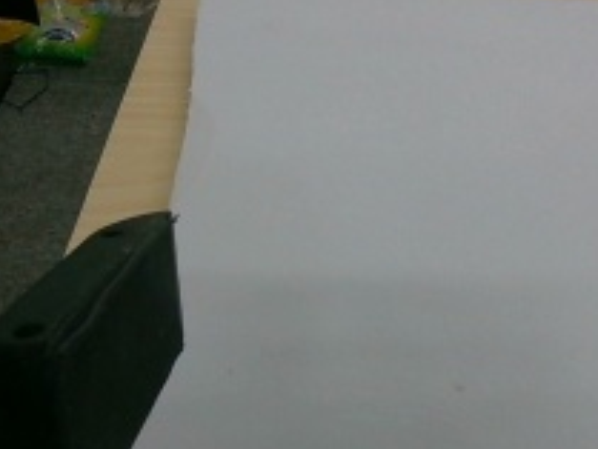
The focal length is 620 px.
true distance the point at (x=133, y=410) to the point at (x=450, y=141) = 205 millimeters
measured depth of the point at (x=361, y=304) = 203 millimeters
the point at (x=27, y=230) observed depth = 1146 millimeters
